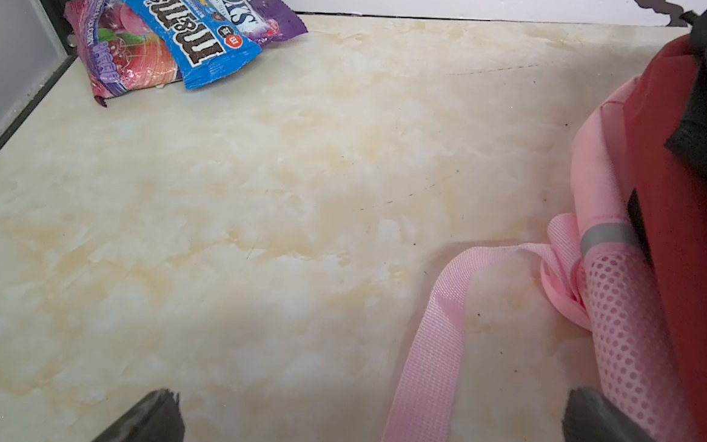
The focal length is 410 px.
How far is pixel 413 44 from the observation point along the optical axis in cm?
36.1

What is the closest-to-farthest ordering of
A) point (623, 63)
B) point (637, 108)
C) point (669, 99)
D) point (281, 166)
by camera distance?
point (669, 99) < point (637, 108) < point (281, 166) < point (623, 63)

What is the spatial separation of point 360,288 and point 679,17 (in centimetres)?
47.8

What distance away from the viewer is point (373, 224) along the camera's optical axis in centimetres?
23.4

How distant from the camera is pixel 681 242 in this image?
0.434 ft

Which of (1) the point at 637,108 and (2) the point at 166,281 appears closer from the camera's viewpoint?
(1) the point at 637,108

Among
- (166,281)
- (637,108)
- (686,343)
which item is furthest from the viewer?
(166,281)

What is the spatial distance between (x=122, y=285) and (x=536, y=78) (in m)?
0.33

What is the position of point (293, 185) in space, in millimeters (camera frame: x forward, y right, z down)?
(251, -37, -22)

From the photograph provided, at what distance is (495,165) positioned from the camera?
266 mm

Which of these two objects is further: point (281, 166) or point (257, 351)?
point (281, 166)

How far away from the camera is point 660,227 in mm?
140

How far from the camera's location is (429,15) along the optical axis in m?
0.43

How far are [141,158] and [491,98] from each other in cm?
25.5

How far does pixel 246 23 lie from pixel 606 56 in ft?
1.05

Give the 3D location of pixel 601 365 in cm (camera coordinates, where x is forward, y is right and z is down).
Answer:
(15.3, 9.2, 5.0)

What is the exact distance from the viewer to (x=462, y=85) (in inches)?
12.60

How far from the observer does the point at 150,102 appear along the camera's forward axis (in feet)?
0.98

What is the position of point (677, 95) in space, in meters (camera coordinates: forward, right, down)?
(0.150, 0.125, -0.046)

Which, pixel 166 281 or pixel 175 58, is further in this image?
pixel 175 58

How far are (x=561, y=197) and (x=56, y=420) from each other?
0.899 ft

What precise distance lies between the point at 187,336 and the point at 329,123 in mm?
160

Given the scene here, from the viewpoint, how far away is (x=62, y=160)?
0.26 metres
